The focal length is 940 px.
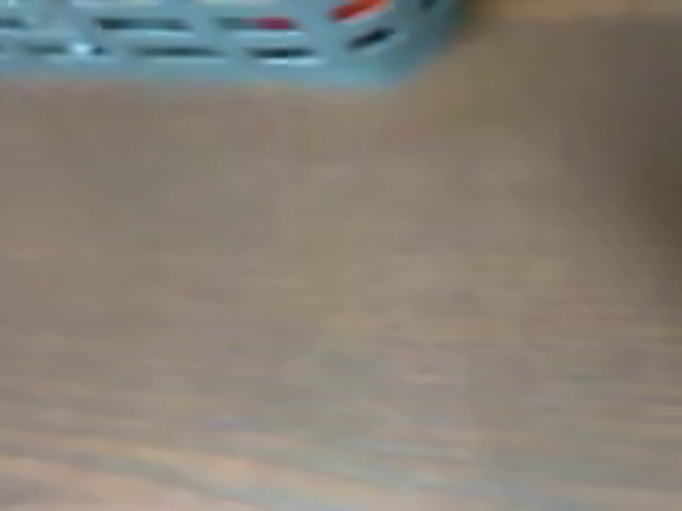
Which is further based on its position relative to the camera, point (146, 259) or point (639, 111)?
point (146, 259)

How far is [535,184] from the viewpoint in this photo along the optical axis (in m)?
0.33

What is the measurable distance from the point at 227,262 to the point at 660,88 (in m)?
0.17

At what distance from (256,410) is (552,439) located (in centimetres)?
10.1

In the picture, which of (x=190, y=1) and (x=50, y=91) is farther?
(x=50, y=91)

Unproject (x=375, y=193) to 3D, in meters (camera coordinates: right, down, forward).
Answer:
(0.014, -0.022, 0.340)

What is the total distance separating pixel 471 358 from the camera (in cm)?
31.6

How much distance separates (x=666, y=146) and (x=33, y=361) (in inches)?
9.17

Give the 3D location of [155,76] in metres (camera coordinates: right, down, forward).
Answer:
(-0.065, -0.066, 0.374)

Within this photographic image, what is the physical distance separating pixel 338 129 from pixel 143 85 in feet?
0.25

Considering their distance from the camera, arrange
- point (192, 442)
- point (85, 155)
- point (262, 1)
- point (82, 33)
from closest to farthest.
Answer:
point (262, 1) → point (82, 33) → point (192, 442) → point (85, 155)

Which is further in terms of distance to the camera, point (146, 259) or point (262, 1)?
point (146, 259)

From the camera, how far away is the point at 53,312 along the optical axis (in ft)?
1.18

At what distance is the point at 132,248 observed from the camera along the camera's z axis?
1.179ft

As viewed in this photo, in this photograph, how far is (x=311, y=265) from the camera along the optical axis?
1.114 feet

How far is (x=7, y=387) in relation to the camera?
35.8cm

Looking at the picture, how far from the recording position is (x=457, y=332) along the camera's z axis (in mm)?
319

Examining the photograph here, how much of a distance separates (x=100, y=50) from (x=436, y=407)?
0.16 metres

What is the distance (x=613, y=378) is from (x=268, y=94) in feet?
0.54

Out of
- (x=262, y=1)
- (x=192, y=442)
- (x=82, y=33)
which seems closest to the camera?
(x=262, y=1)

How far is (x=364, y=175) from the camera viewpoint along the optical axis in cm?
34.3

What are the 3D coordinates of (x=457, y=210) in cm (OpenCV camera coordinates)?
(4.1, -1.6, 33.0)

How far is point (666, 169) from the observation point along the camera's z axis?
31.3 cm
